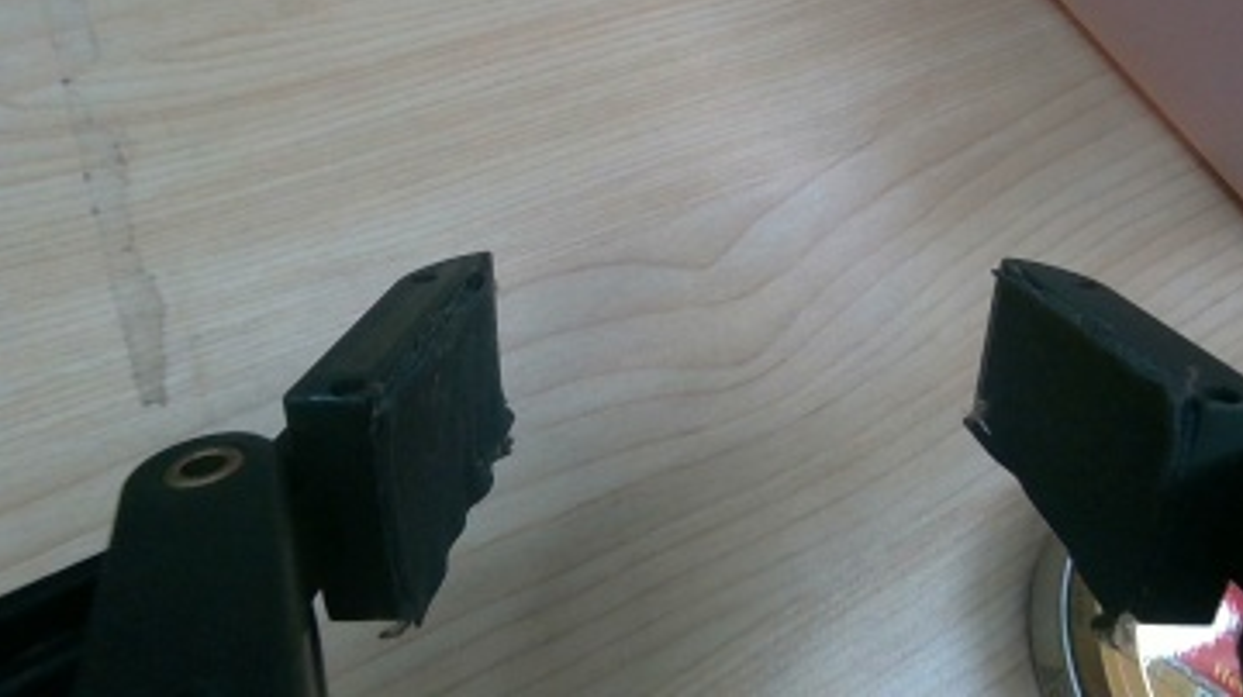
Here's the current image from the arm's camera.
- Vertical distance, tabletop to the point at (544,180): 0 millimeters.
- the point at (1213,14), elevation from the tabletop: 31 millimeters.
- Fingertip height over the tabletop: 54 millimeters.
